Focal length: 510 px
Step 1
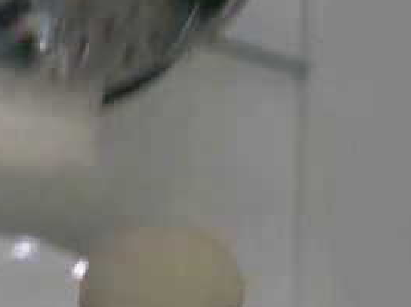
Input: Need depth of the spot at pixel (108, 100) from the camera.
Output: 29.3 centimetres
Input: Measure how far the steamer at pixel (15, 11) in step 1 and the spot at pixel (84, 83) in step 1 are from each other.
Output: 7.7 centimetres
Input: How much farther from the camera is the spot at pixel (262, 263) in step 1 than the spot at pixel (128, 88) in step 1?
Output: 23.3 centimetres
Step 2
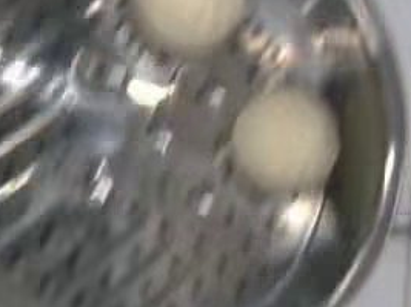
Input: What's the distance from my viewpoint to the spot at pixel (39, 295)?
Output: 29.5 centimetres
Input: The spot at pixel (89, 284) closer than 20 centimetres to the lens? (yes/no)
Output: No
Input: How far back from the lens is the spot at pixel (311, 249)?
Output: 35.2 centimetres
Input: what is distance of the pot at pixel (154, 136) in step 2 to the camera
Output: 34.6 centimetres
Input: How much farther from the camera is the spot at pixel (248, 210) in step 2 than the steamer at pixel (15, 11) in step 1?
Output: 5.5 centimetres
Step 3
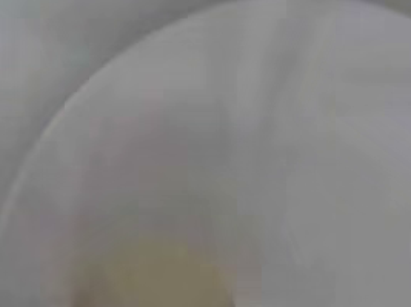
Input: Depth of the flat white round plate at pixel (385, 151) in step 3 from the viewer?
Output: 27.2 centimetres
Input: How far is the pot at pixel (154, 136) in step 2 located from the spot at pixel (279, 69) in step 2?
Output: 10.4 centimetres
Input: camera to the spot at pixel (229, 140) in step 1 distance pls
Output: 55.0 centimetres
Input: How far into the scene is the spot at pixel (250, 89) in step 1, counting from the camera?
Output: 57.3 centimetres
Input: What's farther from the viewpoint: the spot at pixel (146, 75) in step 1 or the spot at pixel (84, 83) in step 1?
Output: The spot at pixel (146, 75) in step 1
